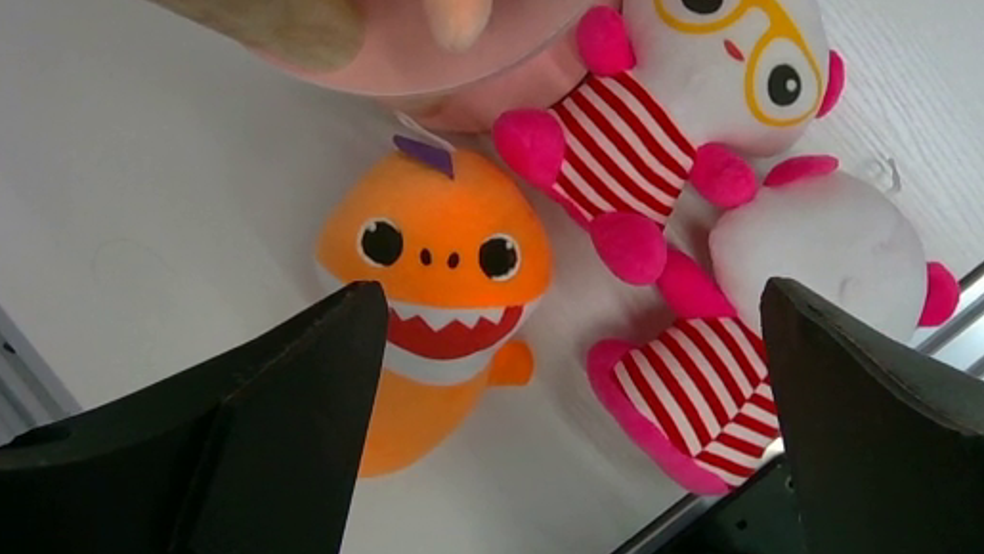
the orange shark-mouthed toy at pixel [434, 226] from gripper fingertips	22 centimetres
the wooden support at pixel [274, 6] lateral offset from the fingertips	8 centimetres left
the wooden support at pixel [274, 6] camera distance	19 centimetres
